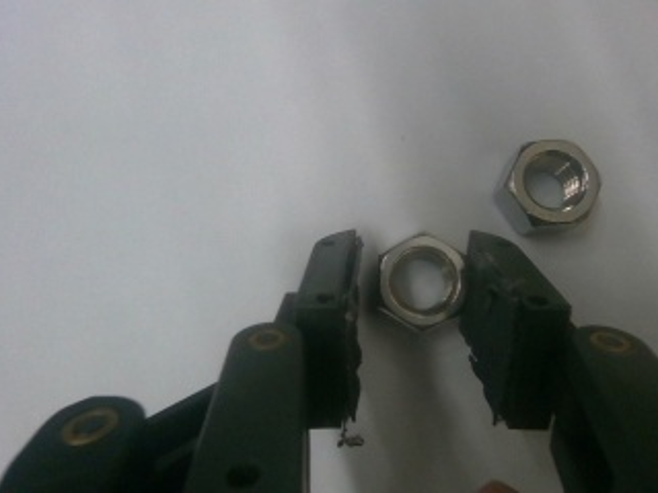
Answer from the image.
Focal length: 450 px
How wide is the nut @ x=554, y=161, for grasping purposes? Somewhere near 2.0cm.
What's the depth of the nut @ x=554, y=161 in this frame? That's 10.9cm.
